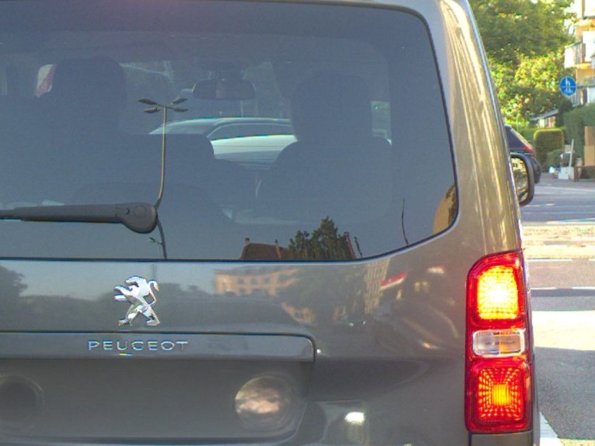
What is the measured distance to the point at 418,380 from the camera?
5.50 metres

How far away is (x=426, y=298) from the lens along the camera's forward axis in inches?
219

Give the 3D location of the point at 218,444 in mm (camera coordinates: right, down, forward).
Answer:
(-175, 487, 5494)

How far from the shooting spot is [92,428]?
5.51 meters

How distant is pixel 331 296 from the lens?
5486 mm

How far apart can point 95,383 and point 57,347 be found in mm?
123

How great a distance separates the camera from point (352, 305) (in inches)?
216

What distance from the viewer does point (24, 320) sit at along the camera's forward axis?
5.53m

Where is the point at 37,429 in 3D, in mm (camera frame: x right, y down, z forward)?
(-566, 445, 5414)

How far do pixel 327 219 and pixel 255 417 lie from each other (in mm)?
471

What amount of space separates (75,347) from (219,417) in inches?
13.9

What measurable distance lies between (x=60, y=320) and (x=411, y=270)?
797mm

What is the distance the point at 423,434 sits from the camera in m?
5.54

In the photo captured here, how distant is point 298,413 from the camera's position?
5533 millimetres

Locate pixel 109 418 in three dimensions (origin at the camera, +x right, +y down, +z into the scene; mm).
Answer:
(-417, 432, 5504)

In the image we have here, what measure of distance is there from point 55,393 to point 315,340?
59 cm

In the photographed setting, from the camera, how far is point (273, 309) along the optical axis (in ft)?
18.1

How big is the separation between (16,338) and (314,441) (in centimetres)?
70
